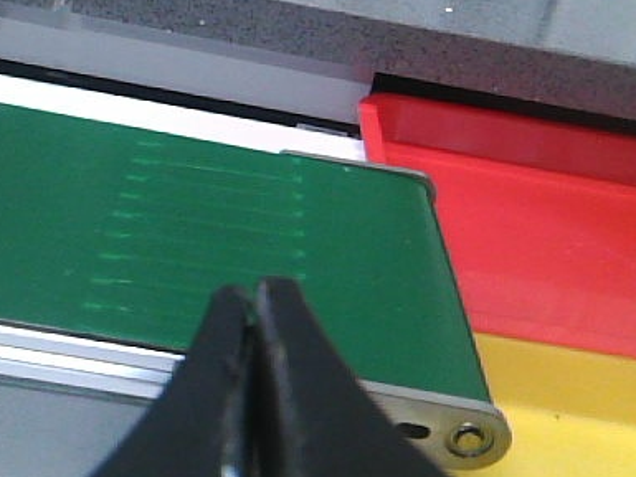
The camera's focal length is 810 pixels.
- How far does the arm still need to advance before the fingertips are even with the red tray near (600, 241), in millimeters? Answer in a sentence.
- The approach depth from the fingertips to the red tray near (600, 241) is about 338mm.
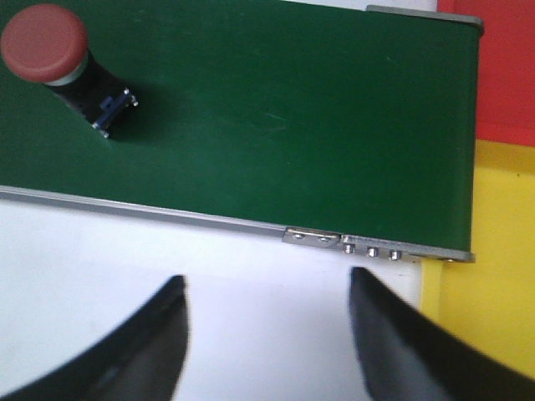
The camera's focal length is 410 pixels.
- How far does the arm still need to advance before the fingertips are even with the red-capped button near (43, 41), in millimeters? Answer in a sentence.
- The approach depth from the fingertips to the red-capped button near (43, 41) is about 90mm.
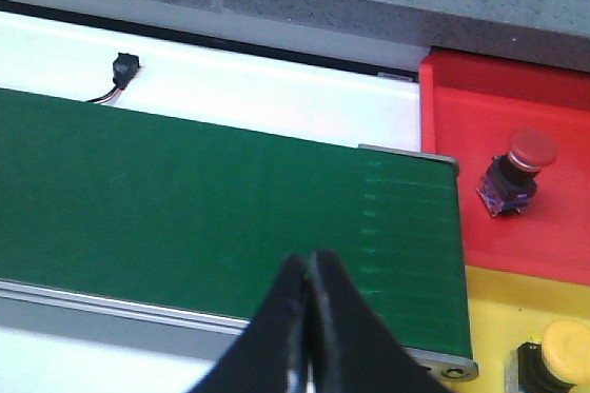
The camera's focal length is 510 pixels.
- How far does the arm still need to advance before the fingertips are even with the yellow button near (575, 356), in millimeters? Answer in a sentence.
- The approach depth from the fingertips to the yellow button near (575, 356) is about 131mm.
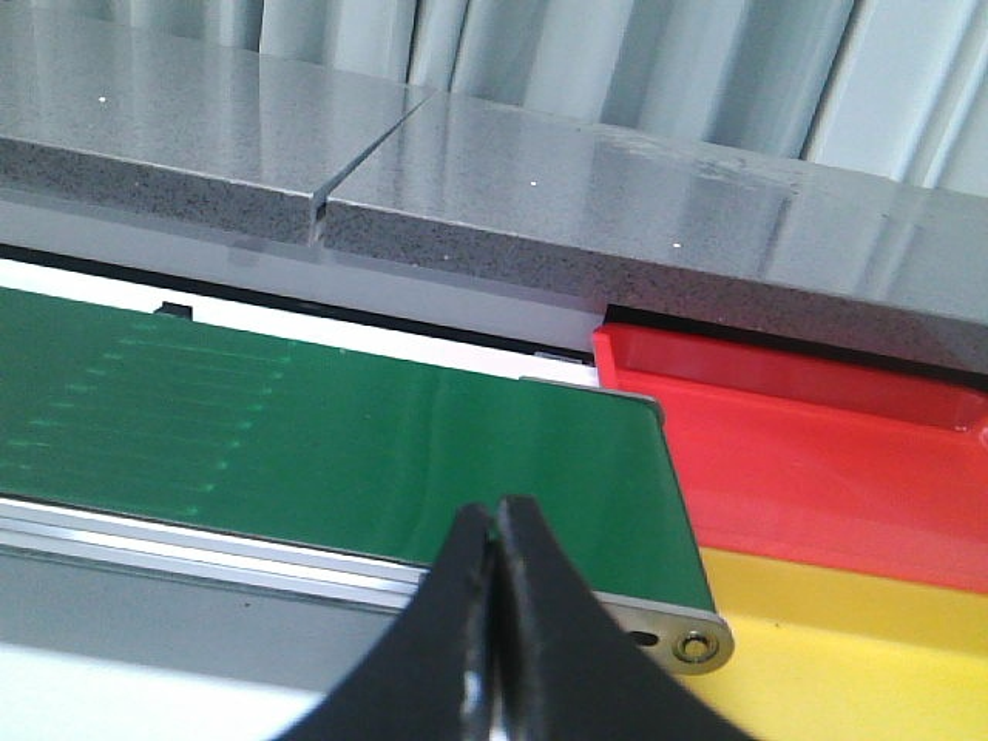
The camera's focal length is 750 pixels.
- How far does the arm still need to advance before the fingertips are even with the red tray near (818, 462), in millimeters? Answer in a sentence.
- The approach depth from the fingertips to the red tray near (818, 462) is about 339mm.
